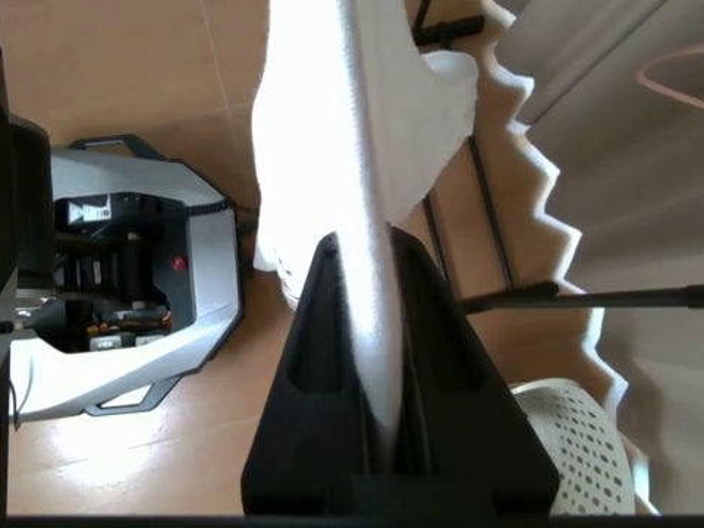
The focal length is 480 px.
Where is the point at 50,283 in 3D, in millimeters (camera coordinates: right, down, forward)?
(-306, 20, 463)

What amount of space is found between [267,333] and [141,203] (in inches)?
18.29

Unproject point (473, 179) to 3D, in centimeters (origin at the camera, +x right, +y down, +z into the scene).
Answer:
(35.9, -25.3, 143.5)

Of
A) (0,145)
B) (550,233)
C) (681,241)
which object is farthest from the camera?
(550,233)

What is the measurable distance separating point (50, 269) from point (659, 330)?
1.203 metres

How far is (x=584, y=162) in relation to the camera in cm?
118.8

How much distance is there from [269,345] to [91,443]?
54.0 centimetres

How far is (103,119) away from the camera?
122.6cm

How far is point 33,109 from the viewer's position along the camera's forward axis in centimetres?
122.1

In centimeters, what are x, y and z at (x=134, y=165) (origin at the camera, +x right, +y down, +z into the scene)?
(-48.5, -22.0, 102.5)

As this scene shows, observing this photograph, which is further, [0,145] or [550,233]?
[550,233]

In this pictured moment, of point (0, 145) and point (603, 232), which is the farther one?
point (603, 232)

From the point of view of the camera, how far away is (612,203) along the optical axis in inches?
44.52

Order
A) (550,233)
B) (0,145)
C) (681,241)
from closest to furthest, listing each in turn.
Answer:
1. (0,145)
2. (681,241)
3. (550,233)

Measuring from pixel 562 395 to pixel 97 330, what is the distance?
3.591ft

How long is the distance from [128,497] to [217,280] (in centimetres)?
67.9

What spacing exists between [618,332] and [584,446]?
0.342 meters

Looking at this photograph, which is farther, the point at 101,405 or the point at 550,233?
the point at 550,233

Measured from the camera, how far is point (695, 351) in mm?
1006

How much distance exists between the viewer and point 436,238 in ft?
4.592

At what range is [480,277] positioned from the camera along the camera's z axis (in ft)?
4.652

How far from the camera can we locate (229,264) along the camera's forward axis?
1042mm

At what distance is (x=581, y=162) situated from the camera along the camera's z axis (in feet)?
3.946
